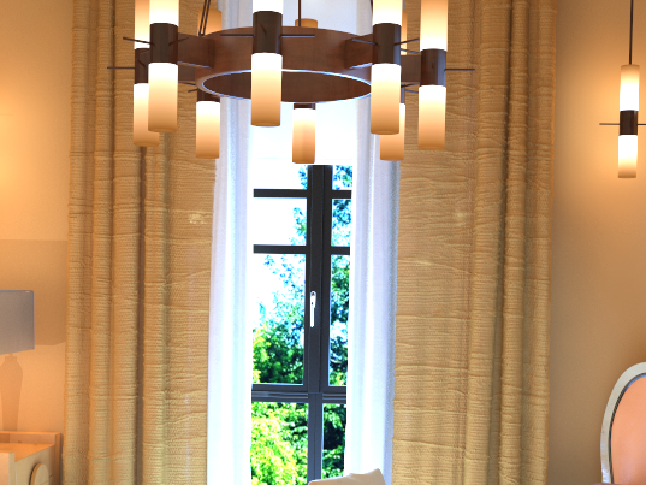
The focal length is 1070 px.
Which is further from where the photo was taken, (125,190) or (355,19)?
(355,19)

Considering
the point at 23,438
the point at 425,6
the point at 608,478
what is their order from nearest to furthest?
the point at 425,6 < the point at 608,478 < the point at 23,438

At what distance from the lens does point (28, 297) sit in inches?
209

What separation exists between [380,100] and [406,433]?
2490 millimetres

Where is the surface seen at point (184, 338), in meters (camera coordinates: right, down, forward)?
(-0.70, 0.49, 5.37)

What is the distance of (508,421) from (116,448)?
6.40 ft

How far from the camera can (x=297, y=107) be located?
404 centimetres

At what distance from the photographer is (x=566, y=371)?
17.5 feet

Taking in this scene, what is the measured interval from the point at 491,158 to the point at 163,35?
7.62 ft

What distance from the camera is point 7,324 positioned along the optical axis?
5.03 meters

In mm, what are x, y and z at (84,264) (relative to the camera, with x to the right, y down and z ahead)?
(-1204, 111, 5418)

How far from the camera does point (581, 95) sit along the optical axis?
5.37 metres

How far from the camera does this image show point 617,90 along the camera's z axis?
5.36 meters

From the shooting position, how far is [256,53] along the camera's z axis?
10.1 feet

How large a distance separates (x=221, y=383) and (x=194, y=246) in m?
0.70

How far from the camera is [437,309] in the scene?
5260 millimetres

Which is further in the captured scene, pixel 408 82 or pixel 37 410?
pixel 37 410

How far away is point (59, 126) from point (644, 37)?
301 centimetres

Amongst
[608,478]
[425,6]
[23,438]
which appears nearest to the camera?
[425,6]

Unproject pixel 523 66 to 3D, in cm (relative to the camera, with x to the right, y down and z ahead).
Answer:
(97, -84, 520)

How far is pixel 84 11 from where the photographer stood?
5442 millimetres

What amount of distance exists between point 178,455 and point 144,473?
190 mm
